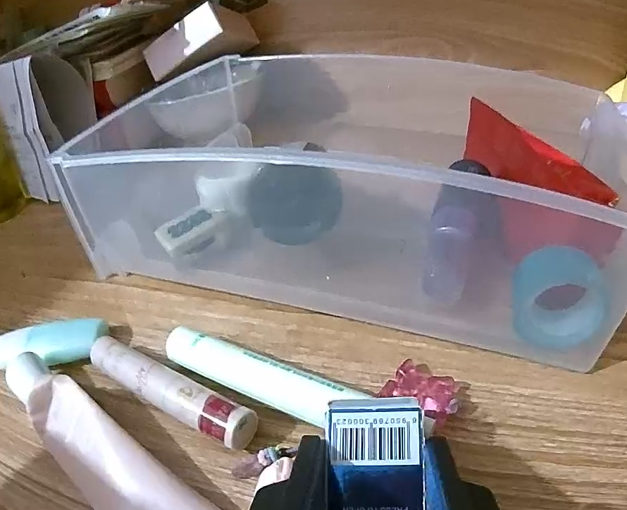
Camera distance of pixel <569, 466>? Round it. About 4 inches
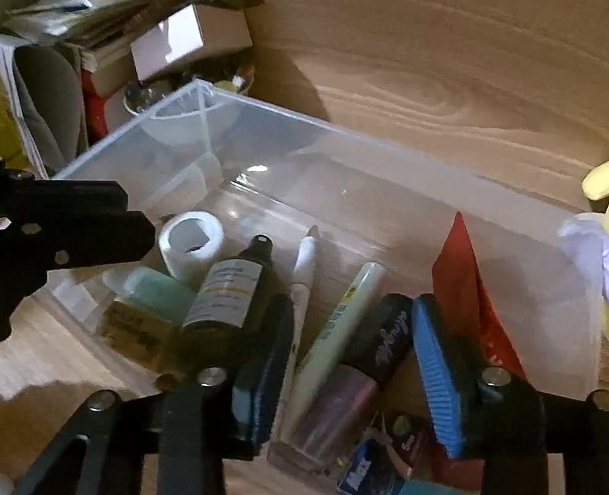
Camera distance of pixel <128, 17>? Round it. About 9 inches
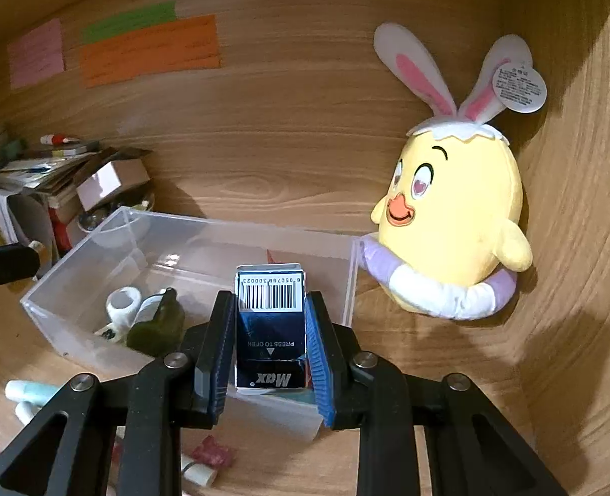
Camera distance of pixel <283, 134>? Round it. About 13 inches
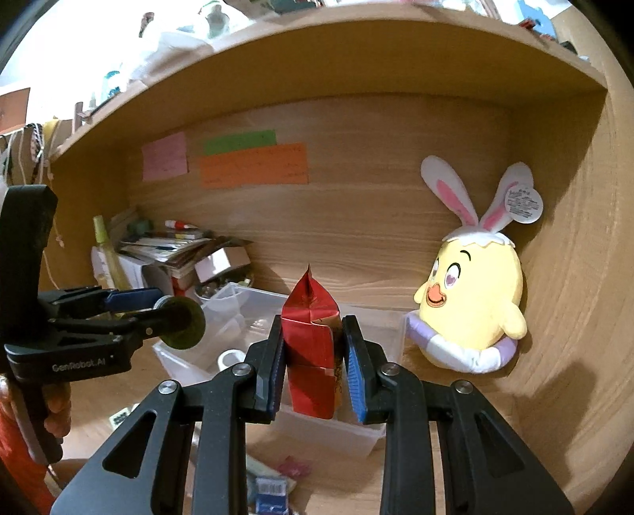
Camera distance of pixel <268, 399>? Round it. About 3 inches
